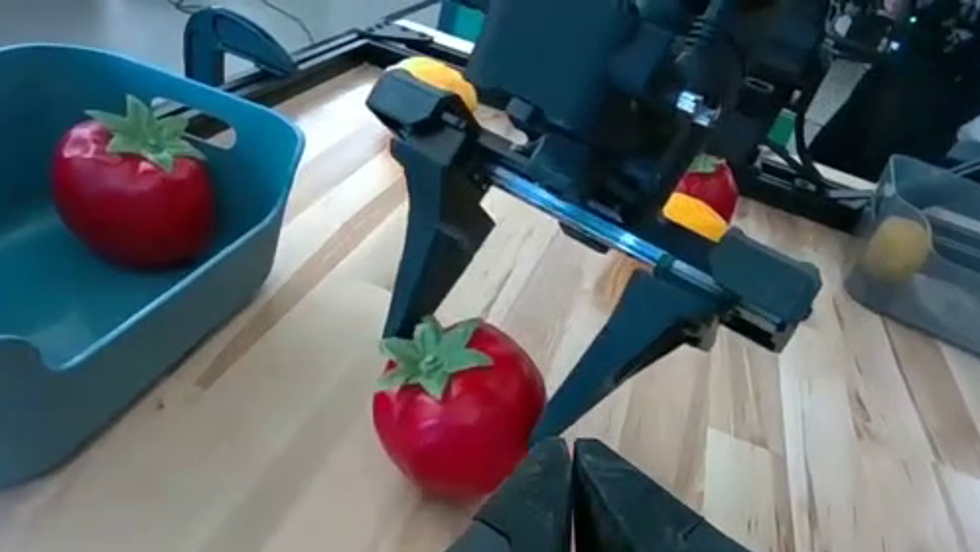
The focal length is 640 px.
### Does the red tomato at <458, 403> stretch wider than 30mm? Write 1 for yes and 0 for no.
1

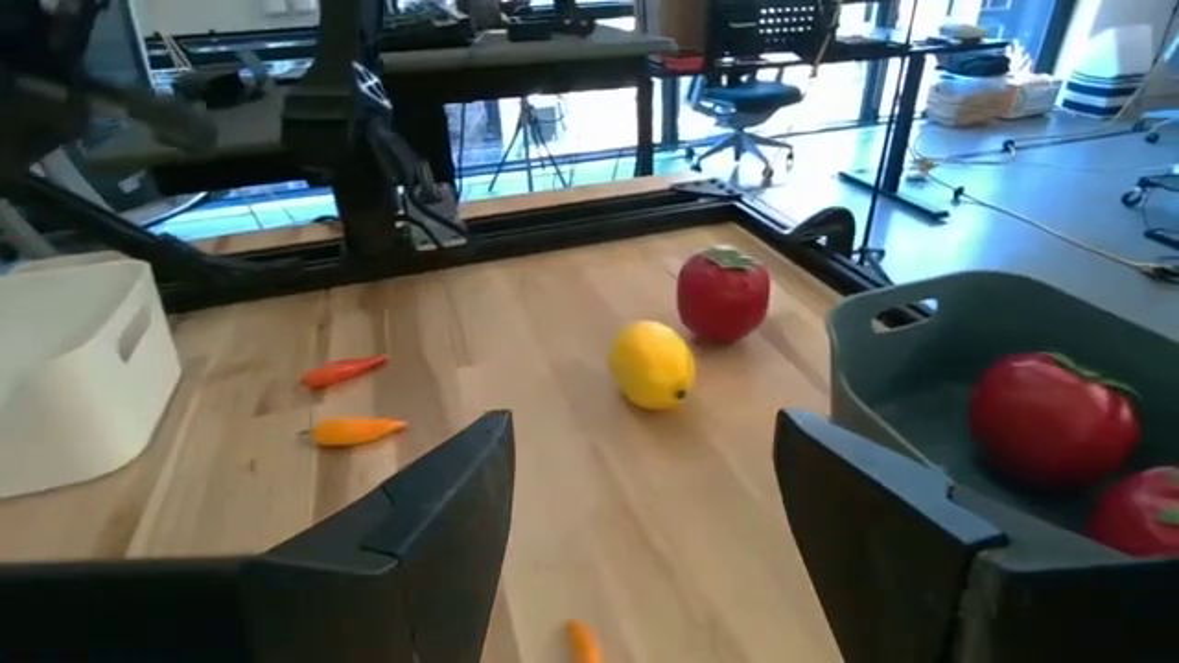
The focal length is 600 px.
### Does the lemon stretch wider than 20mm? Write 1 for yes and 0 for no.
1

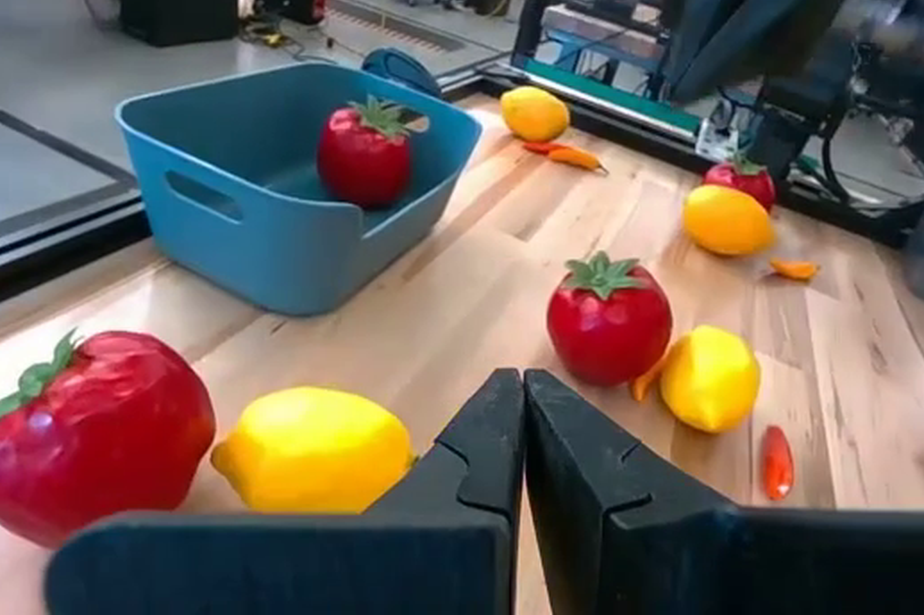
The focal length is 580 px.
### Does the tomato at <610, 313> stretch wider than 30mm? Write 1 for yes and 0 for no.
1

